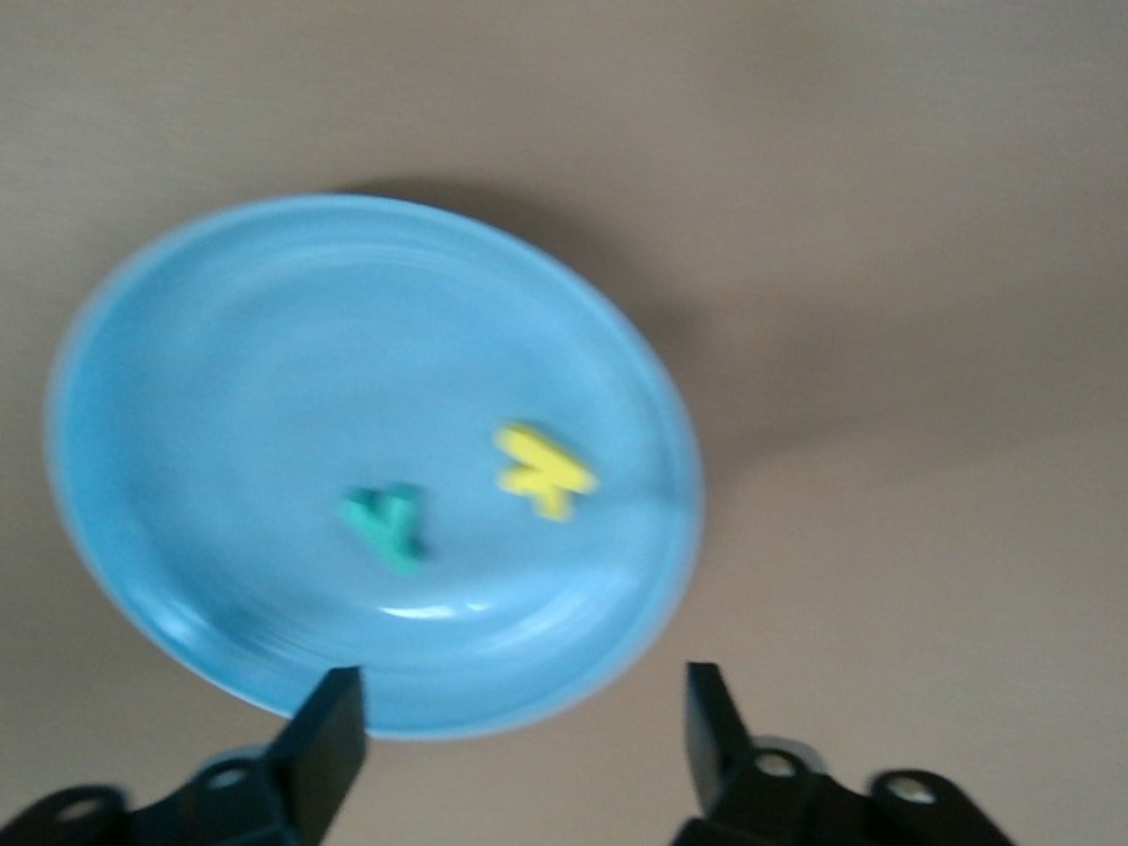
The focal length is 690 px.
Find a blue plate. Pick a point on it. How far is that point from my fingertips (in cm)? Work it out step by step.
Where the fingertips would meet: at (526, 688), depth ≈ 16.4 cm
Blue plate: at (358, 432), depth ≈ 22.3 cm
Ahead = object depth − fingertip depth = 22.3 − 16.4 = 5.9 cm
Right of the fingertips ≈ -5.9 cm
Down from the fingertips ≈ -6.2 cm
Total distance = √(ahead² + right² + down²) = √(5.9² + (-5.9)² + (-6.2)²) = 10.4 cm
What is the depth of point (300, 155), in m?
0.19
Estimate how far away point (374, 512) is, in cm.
23.2
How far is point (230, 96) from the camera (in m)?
0.18
